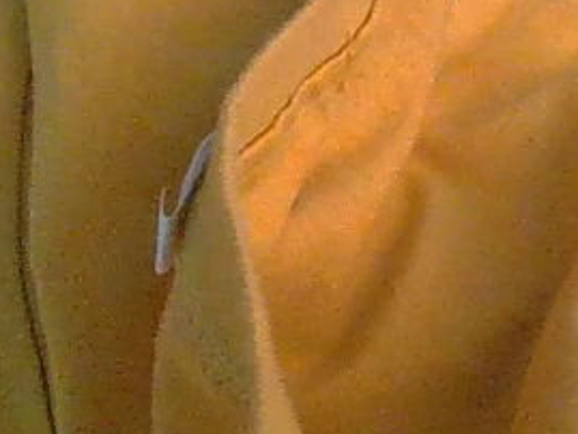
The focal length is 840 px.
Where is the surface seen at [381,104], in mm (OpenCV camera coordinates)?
(17, -20, 150)

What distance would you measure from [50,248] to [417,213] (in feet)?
0.20

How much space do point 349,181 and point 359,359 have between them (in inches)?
1.22

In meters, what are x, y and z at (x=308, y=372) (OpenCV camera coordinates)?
(0.003, 0.025, 0.133)

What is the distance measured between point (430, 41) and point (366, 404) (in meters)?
0.07

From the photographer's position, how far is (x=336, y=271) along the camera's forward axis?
0.458 feet

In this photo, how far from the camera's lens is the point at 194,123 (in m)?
0.14

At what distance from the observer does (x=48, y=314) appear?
13.4cm

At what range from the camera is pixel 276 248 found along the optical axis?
5.28 inches

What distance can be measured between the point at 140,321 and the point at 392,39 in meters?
0.07

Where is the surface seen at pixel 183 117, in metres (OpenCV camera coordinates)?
(-0.017, -0.016, 0.143)

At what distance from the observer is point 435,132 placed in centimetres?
15.7

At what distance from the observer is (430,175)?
0.15 meters

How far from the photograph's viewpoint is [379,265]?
14.2 cm

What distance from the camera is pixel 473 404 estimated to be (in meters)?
0.12

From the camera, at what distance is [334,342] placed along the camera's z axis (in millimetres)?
136
